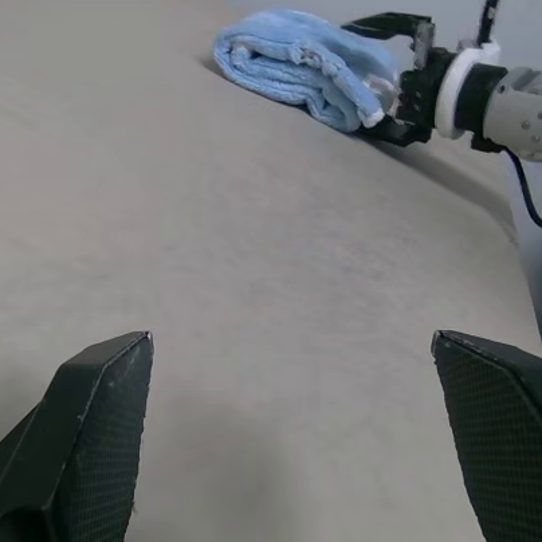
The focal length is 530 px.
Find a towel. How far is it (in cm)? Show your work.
Location: (291, 57)
Opposite edges: (228, 28), (392, 101)
Apparent size = √((392 - 228)² + (101 - 28)²) = 180 px
Real size ≈ 15.5 cm
Distance from the camera = focal length × real size / apparent size = 530 × 15.5 / 180 = 45.6 cm
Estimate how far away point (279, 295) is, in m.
0.247
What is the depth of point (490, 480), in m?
0.080
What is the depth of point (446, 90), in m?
0.400
